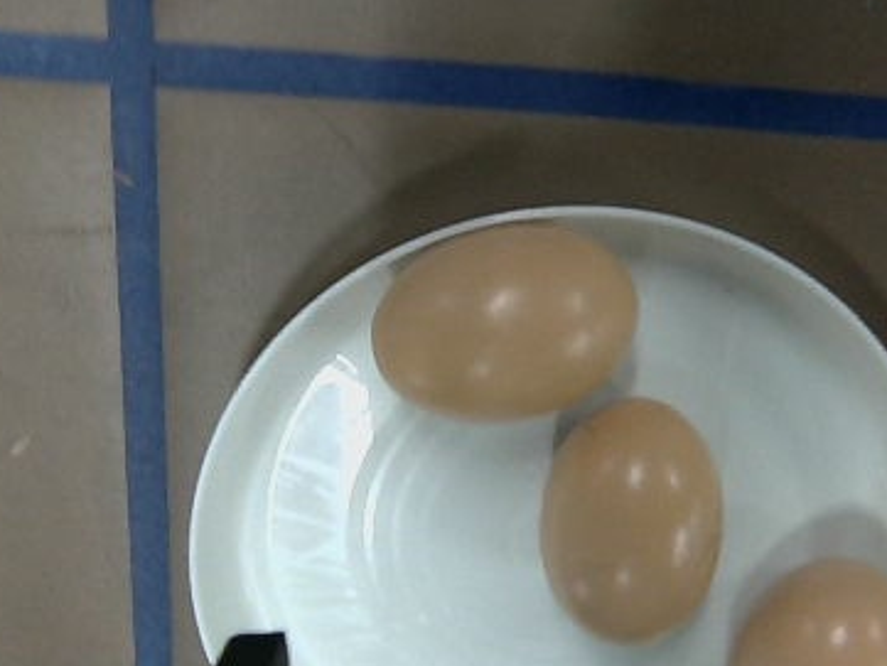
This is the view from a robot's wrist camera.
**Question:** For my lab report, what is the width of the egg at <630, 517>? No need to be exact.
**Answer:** 43 millimetres

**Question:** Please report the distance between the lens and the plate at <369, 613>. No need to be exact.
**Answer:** 297 millimetres

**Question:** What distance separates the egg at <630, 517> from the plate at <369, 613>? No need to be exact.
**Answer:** 82 millimetres

